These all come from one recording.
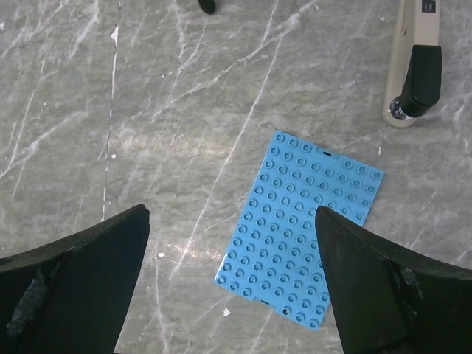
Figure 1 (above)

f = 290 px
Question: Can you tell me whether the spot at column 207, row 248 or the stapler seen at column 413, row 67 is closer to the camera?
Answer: The stapler seen at column 413, row 67

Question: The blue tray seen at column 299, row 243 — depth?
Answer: Around 32.0 centimetres

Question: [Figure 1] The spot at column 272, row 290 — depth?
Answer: Around 32.6 centimetres

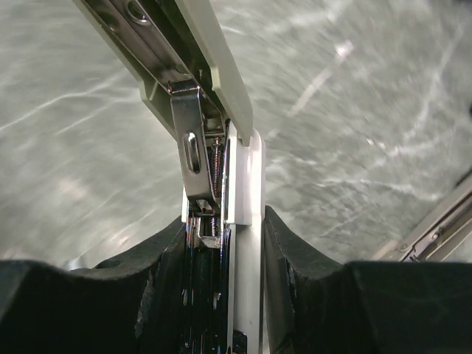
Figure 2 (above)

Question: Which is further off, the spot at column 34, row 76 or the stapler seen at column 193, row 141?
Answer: The spot at column 34, row 76

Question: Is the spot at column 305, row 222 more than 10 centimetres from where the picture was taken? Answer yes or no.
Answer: Yes

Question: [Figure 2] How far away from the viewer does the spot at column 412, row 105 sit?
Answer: Around 26.0 centimetres

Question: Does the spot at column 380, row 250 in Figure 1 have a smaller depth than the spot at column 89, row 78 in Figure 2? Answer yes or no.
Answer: Yes

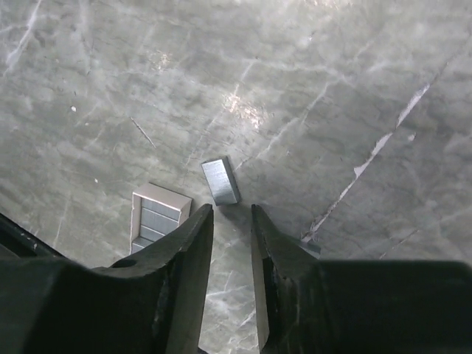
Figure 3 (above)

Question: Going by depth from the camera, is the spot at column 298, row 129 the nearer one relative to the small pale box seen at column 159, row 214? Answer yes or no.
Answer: Yes

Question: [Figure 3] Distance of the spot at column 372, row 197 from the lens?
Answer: Around 13.3 centimetres

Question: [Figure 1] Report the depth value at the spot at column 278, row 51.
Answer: Around 35.0 centimetres

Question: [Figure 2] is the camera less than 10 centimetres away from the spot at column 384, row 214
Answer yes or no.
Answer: No

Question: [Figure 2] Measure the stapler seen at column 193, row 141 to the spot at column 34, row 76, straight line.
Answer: Around 24.9 centimetres

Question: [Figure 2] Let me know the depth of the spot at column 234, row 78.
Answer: Around 10.2 centimetres

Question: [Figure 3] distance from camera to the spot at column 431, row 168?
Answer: Around 12.1 centimetres

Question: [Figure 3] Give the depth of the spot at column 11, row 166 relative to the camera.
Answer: Around 19.9 centimetres

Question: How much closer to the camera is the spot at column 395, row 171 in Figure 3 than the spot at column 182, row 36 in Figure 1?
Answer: 24.3 centimetres

